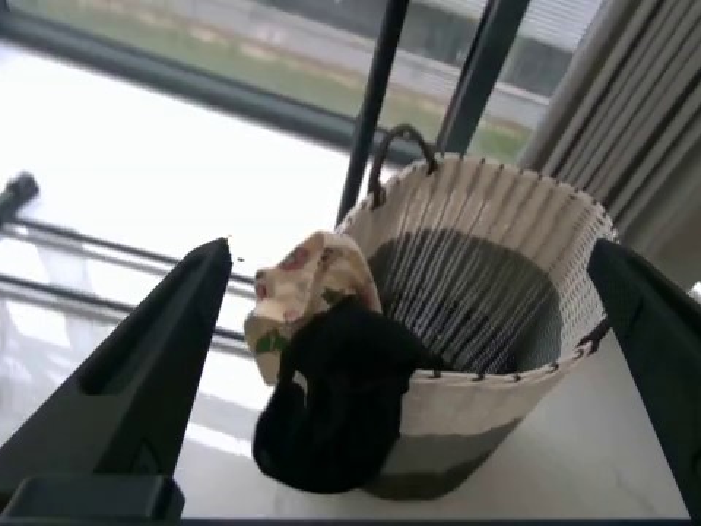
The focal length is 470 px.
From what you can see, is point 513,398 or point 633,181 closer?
point 513,398

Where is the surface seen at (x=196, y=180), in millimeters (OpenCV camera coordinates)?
(-442, -239, 1378)

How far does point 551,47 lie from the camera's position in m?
1.23

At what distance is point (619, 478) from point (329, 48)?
130.0cm

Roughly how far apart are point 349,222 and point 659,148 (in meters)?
0.86

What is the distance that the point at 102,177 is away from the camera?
130.1 centimetres

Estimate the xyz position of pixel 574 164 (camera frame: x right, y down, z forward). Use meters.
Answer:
(0.548, -0.242, 1.130)

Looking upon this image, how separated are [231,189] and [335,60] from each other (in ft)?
1.60

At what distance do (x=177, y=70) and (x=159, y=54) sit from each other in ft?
0.23

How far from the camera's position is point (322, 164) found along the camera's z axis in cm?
154.3

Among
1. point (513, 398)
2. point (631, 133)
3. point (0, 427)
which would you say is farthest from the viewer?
point (631, 133)

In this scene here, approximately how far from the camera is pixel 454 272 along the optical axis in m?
0.84

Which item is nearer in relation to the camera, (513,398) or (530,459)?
(513,398)

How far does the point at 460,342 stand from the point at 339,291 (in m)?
0.51

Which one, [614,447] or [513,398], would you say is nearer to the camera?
[513,398]

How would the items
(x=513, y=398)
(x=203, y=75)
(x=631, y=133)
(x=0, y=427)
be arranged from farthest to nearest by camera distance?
1. (x=203, y=75)
2. (x=631, y=133)
3. (x=0, y=427)
4. (x=513, y=398)

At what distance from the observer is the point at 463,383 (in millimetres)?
477

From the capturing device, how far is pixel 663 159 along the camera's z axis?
3.467 feet

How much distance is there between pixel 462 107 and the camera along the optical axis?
1.25 m

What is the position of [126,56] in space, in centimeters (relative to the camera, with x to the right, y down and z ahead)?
(-71.3, -66.0, 152.6)

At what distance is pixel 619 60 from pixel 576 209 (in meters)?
0.47

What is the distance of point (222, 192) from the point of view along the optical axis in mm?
1362

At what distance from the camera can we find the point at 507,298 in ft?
2.80
